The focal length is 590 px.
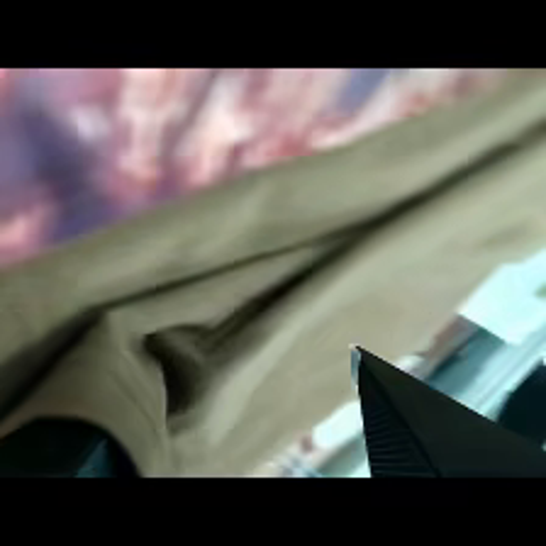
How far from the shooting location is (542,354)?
82.8 centimetres

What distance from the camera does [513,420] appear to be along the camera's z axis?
79.2 cm

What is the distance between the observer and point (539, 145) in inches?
14.69

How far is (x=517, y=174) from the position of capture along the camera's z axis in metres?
0.375

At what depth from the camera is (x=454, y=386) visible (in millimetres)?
617

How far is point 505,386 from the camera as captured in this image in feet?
2.504

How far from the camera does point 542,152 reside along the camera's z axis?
383 mm

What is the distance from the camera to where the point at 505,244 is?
0.437 m
